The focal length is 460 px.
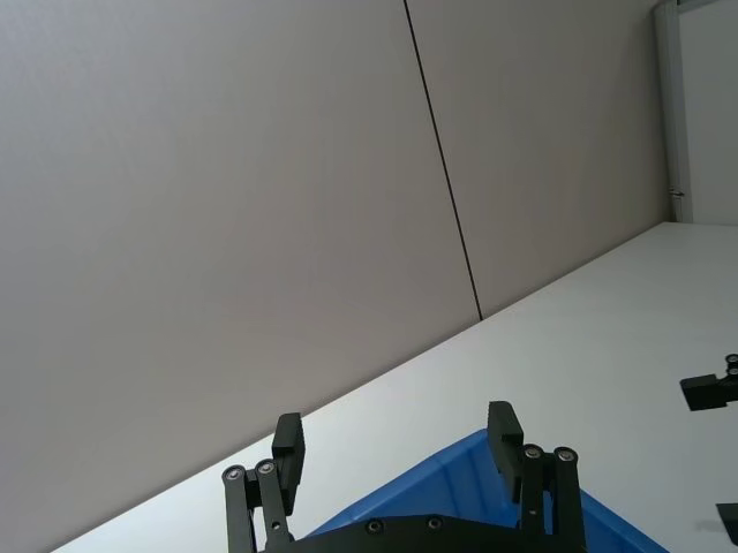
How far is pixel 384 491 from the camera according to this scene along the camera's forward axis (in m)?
0.318

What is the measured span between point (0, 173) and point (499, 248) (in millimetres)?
581

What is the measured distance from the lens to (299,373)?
555 millimetres

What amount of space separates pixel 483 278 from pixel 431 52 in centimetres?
31.1

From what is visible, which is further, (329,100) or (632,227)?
(632,227)

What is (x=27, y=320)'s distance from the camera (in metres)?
0.423

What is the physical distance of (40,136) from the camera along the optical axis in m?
0.408

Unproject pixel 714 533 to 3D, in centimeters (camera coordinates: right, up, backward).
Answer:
(22.6, -17.5, -29.8)

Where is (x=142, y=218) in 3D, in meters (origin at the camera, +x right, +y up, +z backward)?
(-0.230, 0.052, -0.454)

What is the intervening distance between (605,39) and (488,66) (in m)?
0.228

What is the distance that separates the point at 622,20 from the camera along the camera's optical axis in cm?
68.7

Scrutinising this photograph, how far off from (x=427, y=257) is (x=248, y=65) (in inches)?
12.38

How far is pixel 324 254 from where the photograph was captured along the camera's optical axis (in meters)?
0.545

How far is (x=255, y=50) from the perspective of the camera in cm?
47.5

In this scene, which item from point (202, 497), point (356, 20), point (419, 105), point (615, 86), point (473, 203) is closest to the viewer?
point (202, 497)

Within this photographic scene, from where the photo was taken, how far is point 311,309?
548 mm

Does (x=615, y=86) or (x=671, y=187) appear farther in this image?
(x=671, y=187)

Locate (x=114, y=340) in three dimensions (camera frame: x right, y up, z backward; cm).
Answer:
(-26.0, -7.2, -45.8)

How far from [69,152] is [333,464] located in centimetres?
39.4

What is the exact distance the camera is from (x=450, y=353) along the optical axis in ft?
1.961

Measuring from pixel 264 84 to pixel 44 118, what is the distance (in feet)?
0.679

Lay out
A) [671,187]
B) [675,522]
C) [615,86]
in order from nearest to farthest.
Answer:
[675,522] < [615,86] < [671,187]

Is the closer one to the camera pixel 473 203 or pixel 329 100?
pixel 329 100
